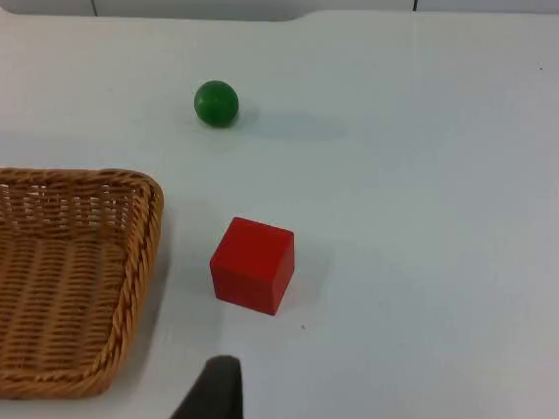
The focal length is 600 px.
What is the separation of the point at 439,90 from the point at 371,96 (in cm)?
7.2

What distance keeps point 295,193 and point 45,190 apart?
21.0 cm

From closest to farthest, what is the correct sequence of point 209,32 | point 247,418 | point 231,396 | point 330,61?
point 231,396, point 247,418, point 330,61, point 209,32

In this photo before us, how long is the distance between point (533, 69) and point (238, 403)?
2.128 ft

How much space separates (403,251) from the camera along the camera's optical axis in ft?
1.617

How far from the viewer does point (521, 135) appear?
586 millimetres

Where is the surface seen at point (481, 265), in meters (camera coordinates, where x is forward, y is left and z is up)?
(0.482, -0.161, -0.045)

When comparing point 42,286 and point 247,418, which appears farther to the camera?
point 42,286

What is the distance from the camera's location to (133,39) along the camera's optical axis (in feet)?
2.347

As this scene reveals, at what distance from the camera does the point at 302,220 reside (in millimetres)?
518

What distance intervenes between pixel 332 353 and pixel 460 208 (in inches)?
7.25

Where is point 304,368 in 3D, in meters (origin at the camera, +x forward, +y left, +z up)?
(0.423, -0.018, -0.114)

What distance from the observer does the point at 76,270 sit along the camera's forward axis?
46.7cm

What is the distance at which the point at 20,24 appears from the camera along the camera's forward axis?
0.743 metres

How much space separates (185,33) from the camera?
2.365 ft

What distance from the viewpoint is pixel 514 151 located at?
572mm

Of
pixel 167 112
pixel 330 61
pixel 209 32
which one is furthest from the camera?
pixel 209 32

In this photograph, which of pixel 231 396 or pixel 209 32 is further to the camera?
pixel 209 32

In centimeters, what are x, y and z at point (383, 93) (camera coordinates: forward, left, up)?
(63.6, -10.9, 12.1)

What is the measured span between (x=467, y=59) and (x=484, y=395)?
1.315 feet

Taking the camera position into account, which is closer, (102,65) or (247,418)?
(247,418)

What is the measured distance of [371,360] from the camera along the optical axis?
0.426m

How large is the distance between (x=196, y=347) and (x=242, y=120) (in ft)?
0.855
